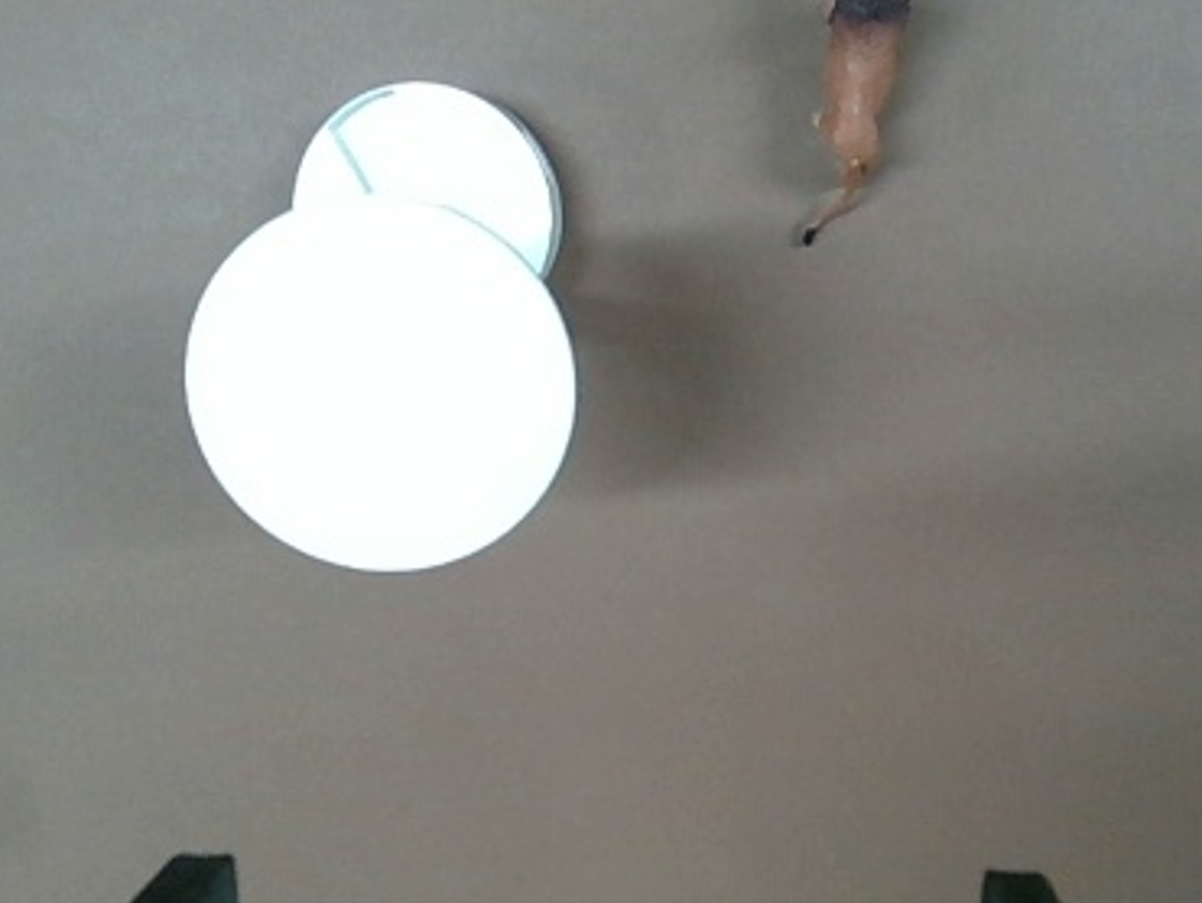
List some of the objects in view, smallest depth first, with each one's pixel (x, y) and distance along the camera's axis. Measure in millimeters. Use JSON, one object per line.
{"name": "white round object", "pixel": [378, 384], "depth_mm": 382}
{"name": "white round object", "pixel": [420, 141], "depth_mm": 560}

